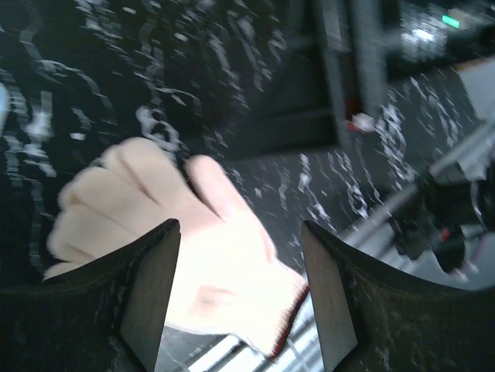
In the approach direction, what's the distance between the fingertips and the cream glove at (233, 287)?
1.9 cm
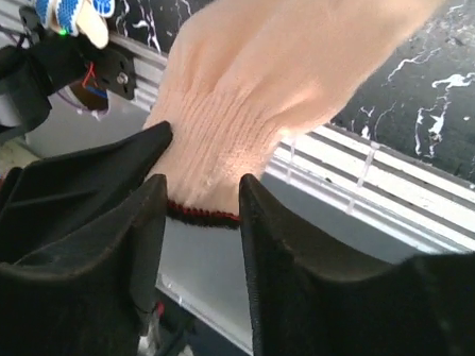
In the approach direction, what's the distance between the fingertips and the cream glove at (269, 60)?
5.1 cm
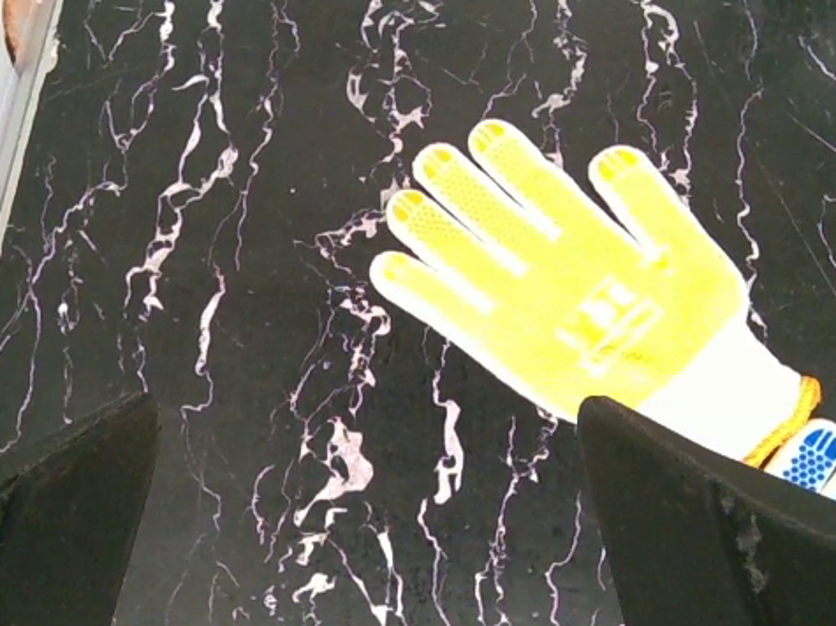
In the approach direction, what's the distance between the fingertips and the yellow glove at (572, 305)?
15.6 cm
